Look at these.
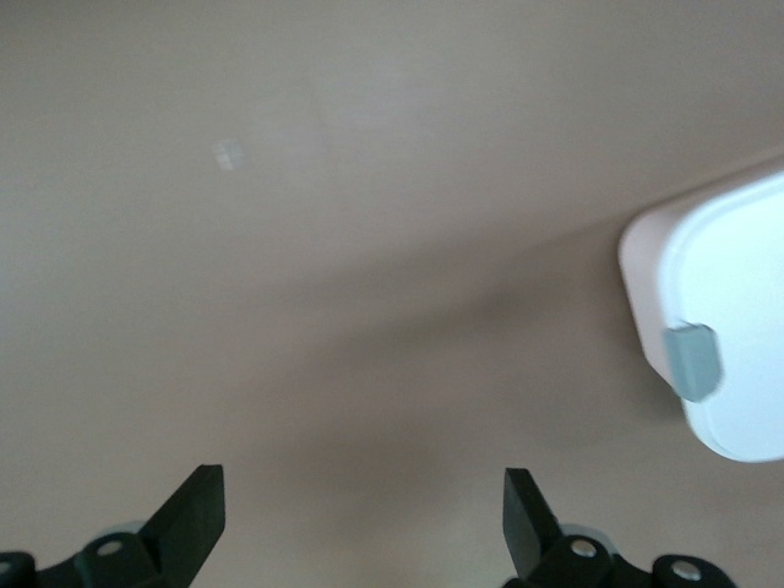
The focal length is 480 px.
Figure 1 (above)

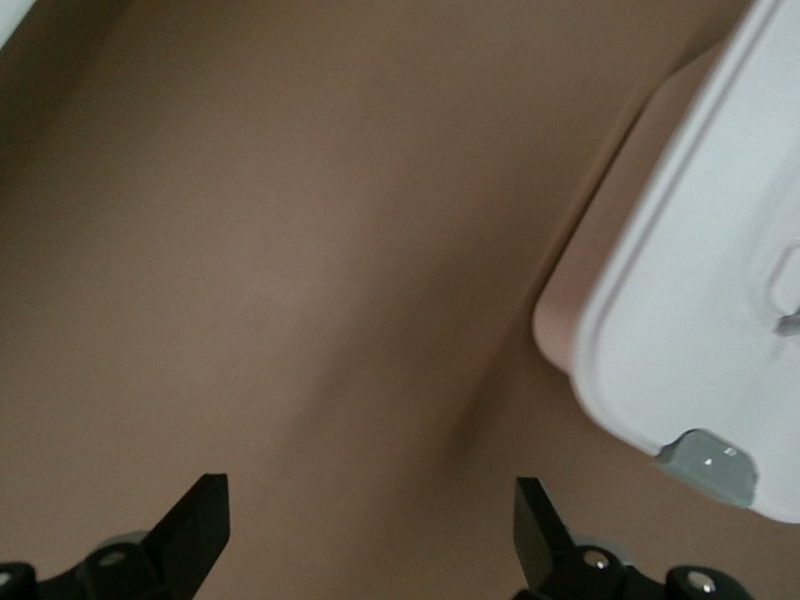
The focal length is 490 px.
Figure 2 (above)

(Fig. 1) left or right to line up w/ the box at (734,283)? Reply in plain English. Right for the box at (734,283).
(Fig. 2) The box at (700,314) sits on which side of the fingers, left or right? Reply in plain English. That's right.
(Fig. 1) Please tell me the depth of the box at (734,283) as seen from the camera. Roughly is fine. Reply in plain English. Depth: 14 inches.
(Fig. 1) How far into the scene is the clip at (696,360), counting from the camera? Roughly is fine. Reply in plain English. Looks like 15 inches.
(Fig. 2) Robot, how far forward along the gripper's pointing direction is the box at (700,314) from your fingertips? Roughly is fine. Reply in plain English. 5 inches more.
